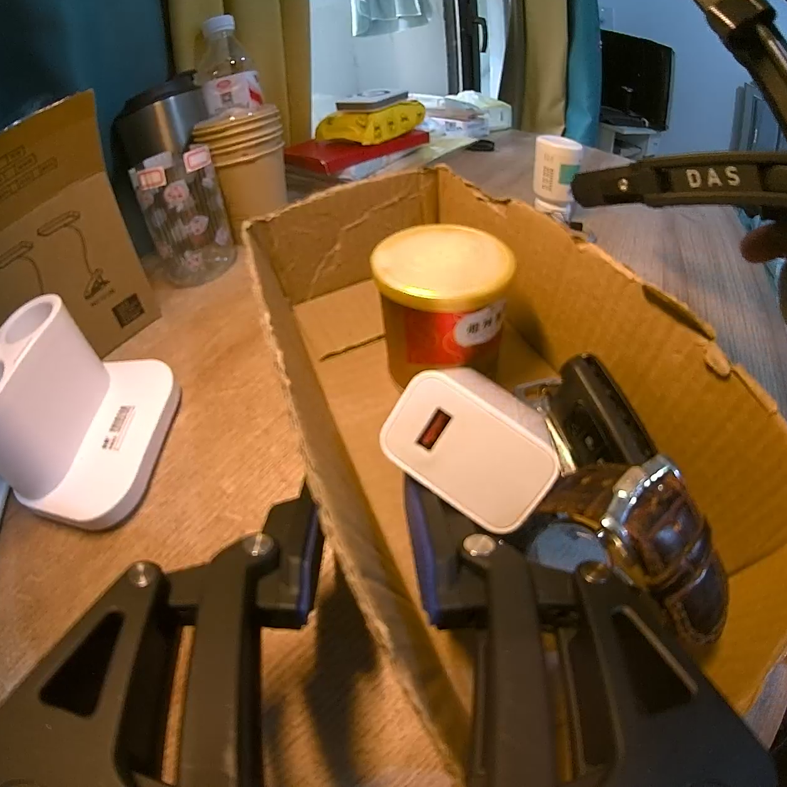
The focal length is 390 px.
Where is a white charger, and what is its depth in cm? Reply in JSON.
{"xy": [454, 431], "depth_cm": 9.7}
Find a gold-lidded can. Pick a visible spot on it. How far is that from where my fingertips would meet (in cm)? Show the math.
Where the fingertips would meet: pixel (361, 476), depth ≈ 13.1 cm
Gold-lidded can: pixel (444, 278), depth ≈ 13.0 cm
Forward = object depth - fingertip depth = 13.0 - 13.1 = -0.1 cm
Right of the fingertips ≈ 2.9 cm
Down from the fingertips ≈ -6.9 cm
Distance = sqrt(forward^2 + right^2 + down^2) = sqrt((-0.1)^2 + 2.9^2 + (-6.9)^2) = 7.5 cm
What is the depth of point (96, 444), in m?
0.16
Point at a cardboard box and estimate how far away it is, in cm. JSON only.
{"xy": [555, 304], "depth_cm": 16.1}
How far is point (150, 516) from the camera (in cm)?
14.5
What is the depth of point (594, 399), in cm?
11.3
